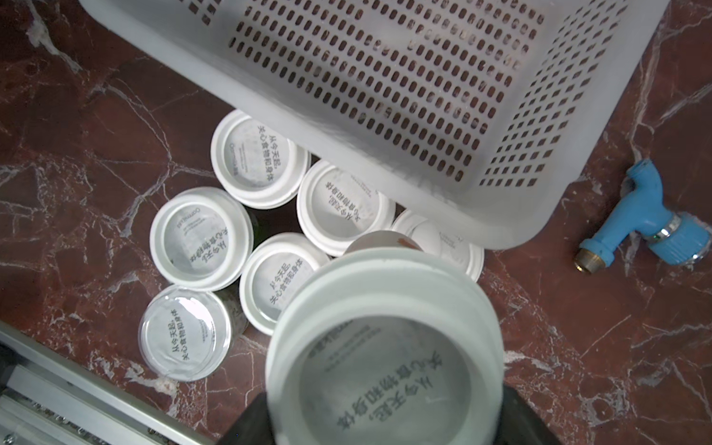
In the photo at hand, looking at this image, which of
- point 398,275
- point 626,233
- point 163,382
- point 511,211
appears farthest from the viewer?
point 163,382

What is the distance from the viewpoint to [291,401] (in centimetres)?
8.6

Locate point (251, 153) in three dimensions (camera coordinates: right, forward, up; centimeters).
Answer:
(-7.8, 25.3, 4.9)

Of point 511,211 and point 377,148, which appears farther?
point 377,148

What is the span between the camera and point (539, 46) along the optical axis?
282mm

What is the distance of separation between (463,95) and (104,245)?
374mm

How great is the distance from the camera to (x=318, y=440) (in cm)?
9.0

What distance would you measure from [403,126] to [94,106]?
1.000 feet

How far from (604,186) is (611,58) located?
137mm

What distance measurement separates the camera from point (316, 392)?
0.297ft

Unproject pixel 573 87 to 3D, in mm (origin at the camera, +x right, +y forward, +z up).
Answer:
(157, 215, 91)

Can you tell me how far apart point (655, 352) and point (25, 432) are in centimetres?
60.1

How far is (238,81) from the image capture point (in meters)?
0.217

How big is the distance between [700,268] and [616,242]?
0.097 meters

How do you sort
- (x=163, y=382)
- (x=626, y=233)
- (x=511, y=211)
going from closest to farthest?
(x=511, y=211), (x=626, y=233), (x=163, y=382)

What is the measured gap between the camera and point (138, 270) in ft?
1.104

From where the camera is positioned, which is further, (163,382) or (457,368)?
(163,382)

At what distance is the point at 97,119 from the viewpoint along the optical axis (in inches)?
13.52

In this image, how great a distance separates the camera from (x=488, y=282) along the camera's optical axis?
295 millimetres

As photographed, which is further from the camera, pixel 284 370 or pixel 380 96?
pixel 380 96

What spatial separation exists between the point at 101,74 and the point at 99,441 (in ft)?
1.093

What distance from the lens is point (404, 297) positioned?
0.077 metres

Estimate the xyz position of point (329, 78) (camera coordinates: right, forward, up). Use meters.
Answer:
(-0.023, 0.308, 0.128)
